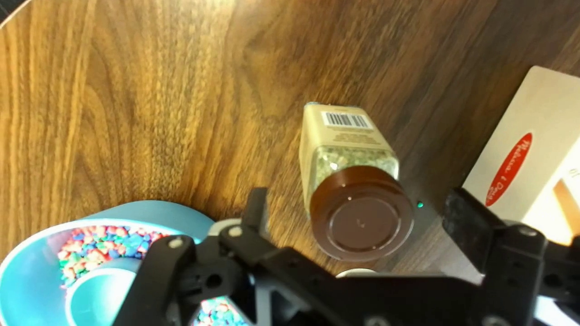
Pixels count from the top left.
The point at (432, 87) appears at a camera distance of 0.226 meters.
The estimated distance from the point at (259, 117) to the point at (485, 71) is 0.154 meters.
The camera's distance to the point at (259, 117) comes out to 0.233 meters.
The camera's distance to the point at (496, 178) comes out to 0.230 meters.
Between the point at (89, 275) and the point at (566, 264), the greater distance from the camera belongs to the point at (89, 275).
